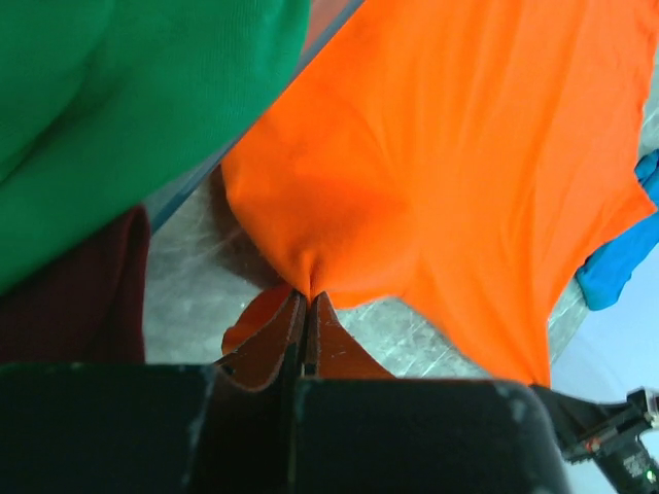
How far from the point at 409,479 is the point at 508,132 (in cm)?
35.2

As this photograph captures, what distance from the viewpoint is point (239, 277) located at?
0.747ft

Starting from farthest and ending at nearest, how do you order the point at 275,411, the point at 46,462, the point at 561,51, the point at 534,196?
the point at 534,196, the point at 561,51, the point at 275,411, the point at 46,462

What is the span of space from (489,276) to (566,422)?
0.27 metres

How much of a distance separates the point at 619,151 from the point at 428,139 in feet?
1.29

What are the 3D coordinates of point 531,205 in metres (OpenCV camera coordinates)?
(0.203, -0.044, 0.399)

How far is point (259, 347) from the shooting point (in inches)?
3.55

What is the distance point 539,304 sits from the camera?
488mm

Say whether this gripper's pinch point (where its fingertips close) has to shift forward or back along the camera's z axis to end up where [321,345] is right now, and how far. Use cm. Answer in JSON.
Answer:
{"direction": "back", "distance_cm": 5.8}

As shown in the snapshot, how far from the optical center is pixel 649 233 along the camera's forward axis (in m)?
0.70

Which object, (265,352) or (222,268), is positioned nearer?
(265,352)

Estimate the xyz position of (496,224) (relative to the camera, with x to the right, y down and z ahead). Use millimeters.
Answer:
(157, -23, 374)

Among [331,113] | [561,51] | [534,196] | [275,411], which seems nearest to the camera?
[275,411]

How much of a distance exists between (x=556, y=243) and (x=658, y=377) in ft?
1.52

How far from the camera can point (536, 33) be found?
30.3cm

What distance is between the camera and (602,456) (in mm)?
475

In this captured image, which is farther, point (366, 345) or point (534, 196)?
point (534, 196)

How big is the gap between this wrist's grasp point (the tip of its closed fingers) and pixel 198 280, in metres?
0.09

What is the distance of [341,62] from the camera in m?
0.20

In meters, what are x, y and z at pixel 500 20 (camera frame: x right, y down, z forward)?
(0.117, -0.155, 0.269)

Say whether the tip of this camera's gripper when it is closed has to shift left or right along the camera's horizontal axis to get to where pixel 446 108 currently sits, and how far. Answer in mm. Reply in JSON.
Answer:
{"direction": "right", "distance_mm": 85}

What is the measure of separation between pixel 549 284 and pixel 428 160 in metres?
0.34

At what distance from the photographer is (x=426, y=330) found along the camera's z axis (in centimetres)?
39.3

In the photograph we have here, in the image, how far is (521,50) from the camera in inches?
11.72

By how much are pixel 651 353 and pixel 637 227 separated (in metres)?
0.26

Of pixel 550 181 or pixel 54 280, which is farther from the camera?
pixel 550 181

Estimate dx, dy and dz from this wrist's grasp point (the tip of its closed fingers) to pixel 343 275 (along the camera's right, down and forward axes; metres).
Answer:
(0.012, -0.007, 0.019)
